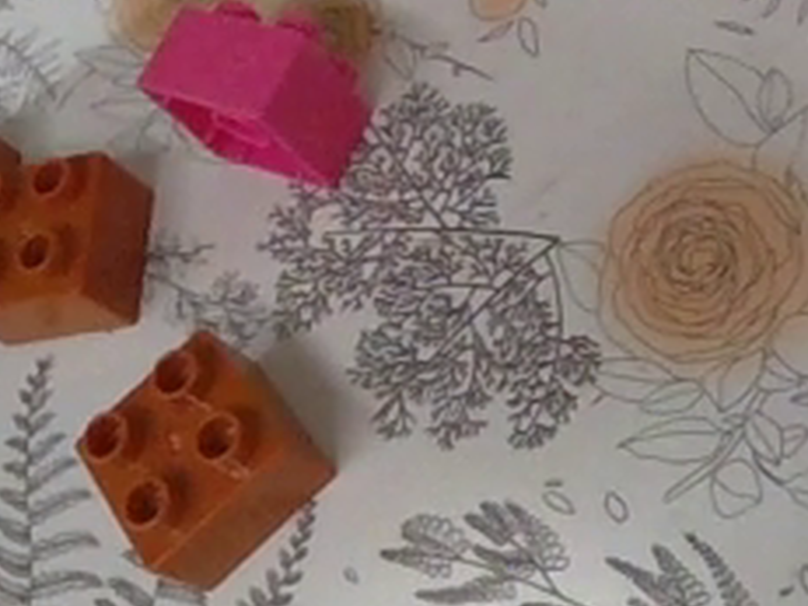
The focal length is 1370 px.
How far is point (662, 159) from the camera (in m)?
0.26
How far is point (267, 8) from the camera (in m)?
0.31
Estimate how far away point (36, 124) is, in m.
0.31
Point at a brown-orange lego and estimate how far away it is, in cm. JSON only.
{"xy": [208, 464], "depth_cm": 23.0}
